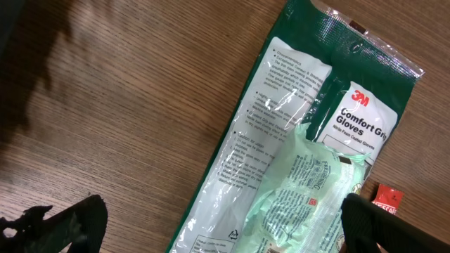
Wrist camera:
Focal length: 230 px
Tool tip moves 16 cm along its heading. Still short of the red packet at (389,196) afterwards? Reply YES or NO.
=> NO
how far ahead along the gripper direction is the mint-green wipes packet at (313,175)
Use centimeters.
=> 4.8 cm.
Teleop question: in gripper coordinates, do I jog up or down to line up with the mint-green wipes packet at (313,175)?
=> Shift down.
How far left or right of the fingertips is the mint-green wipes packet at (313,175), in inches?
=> My estimate is 2.3 in right.
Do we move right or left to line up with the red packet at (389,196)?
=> right
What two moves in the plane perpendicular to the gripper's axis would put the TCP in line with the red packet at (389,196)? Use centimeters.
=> Move 14.6 cm right and 7.2 cm down.
